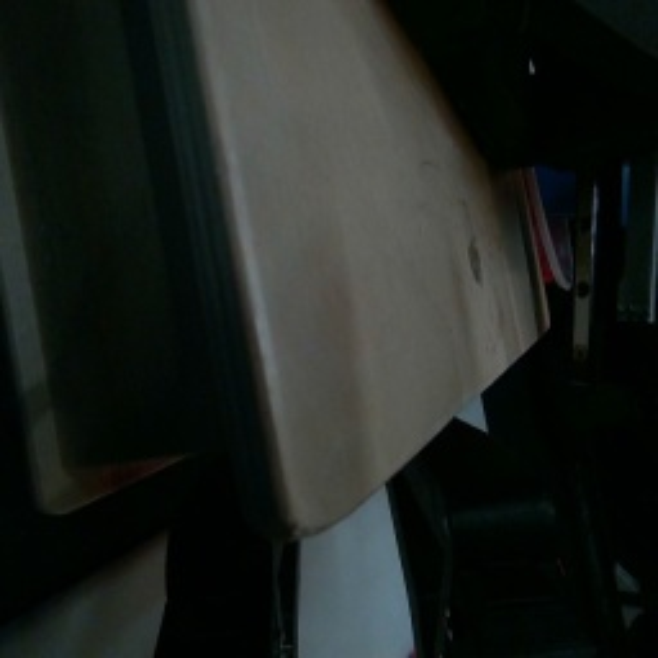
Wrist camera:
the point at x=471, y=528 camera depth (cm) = 7.2
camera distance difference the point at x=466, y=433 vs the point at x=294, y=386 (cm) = 4.9
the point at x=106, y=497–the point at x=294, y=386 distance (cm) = 10.0
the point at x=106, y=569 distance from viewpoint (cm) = 11.3
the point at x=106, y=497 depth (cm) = 11.7
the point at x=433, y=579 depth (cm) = 10.3
